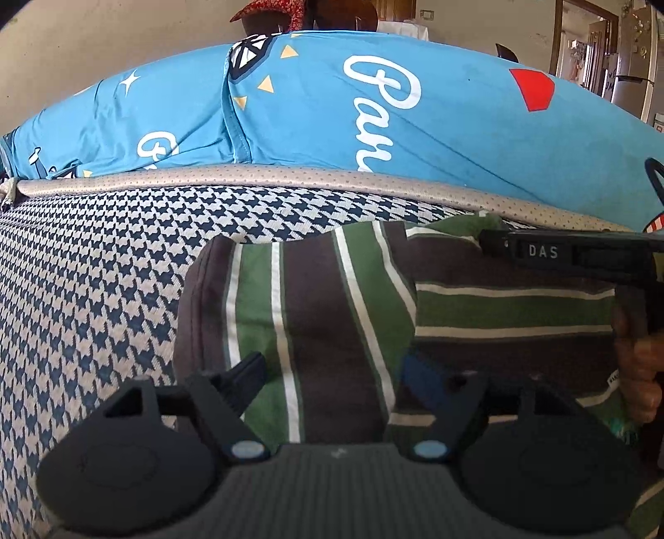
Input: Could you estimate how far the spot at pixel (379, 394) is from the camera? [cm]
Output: Approx. 14.3 centimeters.
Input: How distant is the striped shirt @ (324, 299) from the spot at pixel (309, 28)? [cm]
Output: Approx. 143.9 centimeters.
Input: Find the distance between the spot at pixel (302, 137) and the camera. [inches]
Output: Approx. 12.0 inches.
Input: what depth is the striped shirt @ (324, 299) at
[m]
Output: Approx. 0.188 meters.
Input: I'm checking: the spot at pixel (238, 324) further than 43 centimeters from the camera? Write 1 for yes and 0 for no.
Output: 0
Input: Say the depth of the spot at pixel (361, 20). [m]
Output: Approx. 0.934 meters.
